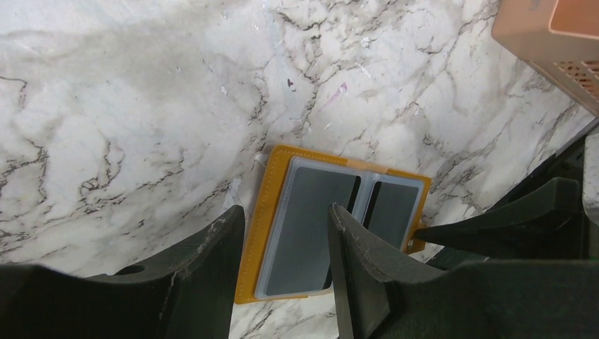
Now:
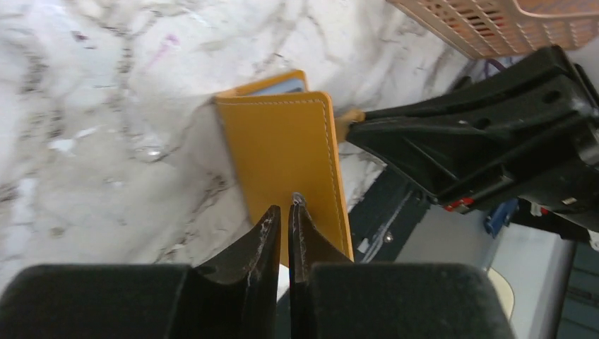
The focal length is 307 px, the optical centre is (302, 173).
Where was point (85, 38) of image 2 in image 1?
[292, 84]
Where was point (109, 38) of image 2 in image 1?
[306, 84]
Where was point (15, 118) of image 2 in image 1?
[242, 136]
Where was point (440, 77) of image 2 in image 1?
[558, 133]
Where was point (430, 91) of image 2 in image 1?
[545, 146]
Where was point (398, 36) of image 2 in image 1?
[523, 91]
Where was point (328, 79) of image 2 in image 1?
[451, 126]
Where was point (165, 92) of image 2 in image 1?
[330, 126]
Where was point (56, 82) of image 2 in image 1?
[268, 114]
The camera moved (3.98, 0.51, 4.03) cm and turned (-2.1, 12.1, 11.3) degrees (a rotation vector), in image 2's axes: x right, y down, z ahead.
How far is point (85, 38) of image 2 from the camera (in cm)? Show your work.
Match in image 1: (292, 84)
Lens distortion: small
Without the rotation = (292, 84) rotated by (2.1, -12.1, -11.3) degrees = (206, 79)
Disparity in x = 206 - 85 = 121 px
Pixels from centre = 206 - 302 = -96 px
Depth = (focal length * move right - pixels from centre * move ahead) / disparity = (307 * 3.98 - (-96) * 4.03) / 121 = (1221.86 - (-386.88)) / 121 = 1608.74 / 121 = 13.3 cm
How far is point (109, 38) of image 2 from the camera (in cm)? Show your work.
Match in image 1: (306, 84)
Lens distortion: small
Without the rotation = (306, 84) rotated by (2.1, -12.1, -11.3) degrees = (221, 77)
Disparity in x = 221 - 109 = 112 px
Pixels from centre = 221 - 302 = -81 px
Depth = (focal length * move right - pixels from centre * move ahead) / disparity = (307 * 3.98 - (-81) * 4.03) / 112 = (1221.86 - (-326.43)) / 112 = 1548.29 / 112 = 13.8 cm
